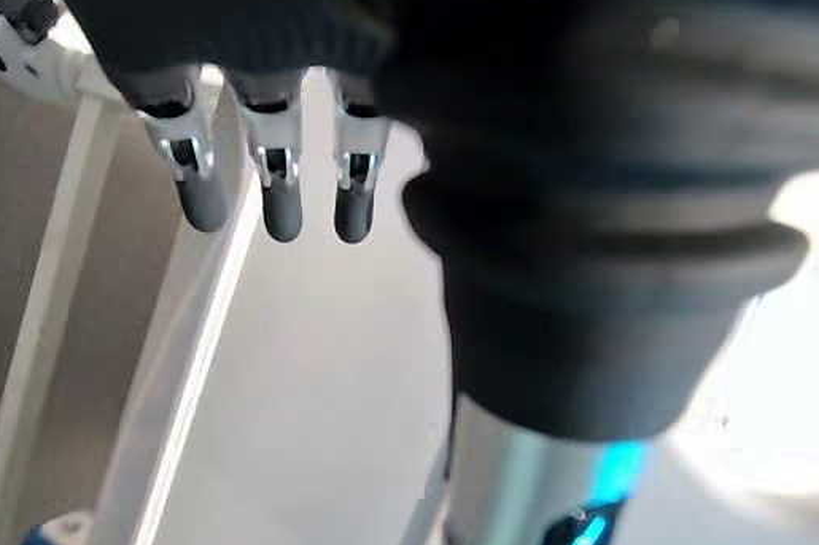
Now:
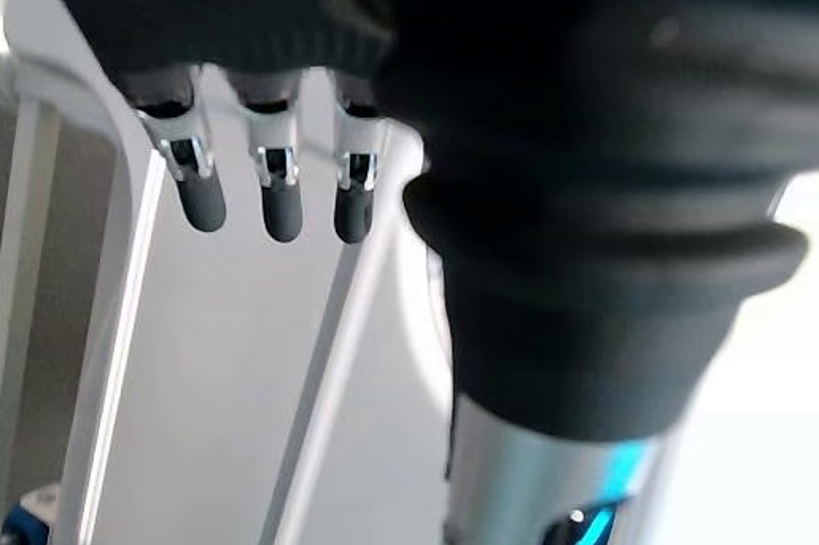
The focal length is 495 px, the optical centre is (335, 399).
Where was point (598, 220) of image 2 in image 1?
on the gripper
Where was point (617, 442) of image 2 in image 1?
on the gripper
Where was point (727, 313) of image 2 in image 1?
on the gripper
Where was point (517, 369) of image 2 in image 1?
on the gripper
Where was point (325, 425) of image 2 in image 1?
hidden
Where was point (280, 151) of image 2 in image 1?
on the gripper
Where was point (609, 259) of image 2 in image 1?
on the gripper
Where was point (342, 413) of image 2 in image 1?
hidden
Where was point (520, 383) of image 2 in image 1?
on the gripper
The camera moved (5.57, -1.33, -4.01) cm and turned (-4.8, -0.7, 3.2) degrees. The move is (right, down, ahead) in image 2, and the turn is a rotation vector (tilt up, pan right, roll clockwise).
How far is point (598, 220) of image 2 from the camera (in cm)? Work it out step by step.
In image 1: it moves with the camera, so can't triangulate
Depth by eye ≈ 5.0 cm
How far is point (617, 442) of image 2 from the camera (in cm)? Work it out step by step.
In image 1: it moves with the camera, so can't triangulate
Depth by eye ≈ 6.3 cm
